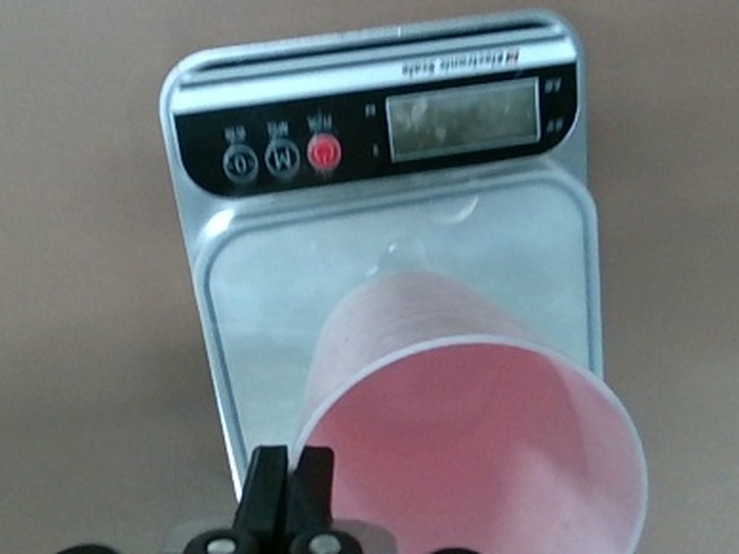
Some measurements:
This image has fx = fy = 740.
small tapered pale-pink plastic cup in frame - Yes.
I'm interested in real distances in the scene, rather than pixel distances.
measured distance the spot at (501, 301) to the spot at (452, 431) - 51 millimetres.
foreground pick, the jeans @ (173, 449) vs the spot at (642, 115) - Not in the image.
